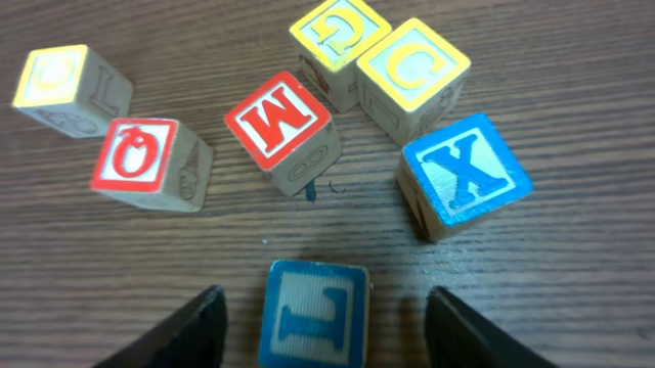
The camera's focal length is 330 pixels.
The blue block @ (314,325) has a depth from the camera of 3.7 inches.
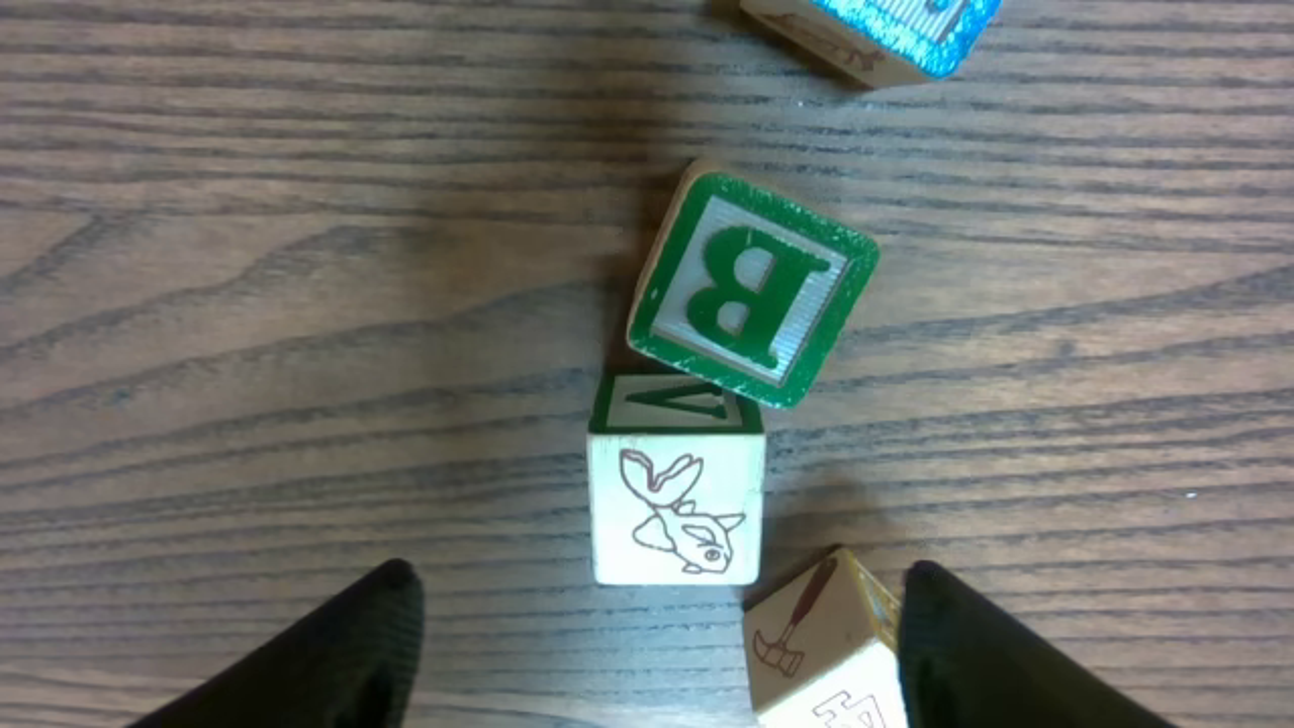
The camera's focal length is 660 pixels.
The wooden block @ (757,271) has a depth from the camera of 3.8 inches.
